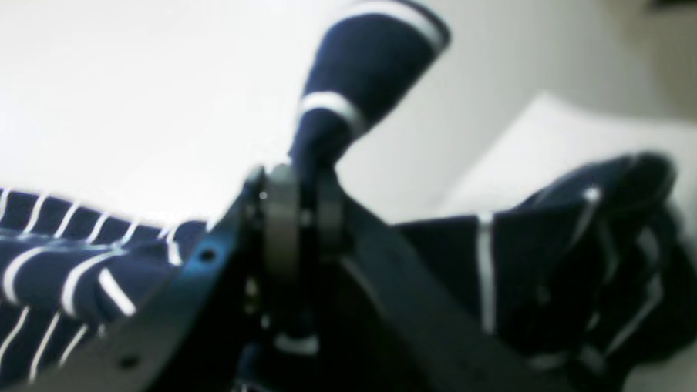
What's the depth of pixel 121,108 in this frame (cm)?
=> 32.4 centimeters.
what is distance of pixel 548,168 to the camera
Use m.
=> 0.280 meters.
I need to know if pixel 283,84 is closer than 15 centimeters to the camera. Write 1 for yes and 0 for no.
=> 0
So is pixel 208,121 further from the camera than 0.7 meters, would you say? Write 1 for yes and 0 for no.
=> 0
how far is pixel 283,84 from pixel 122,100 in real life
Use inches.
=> 5.3 inches.
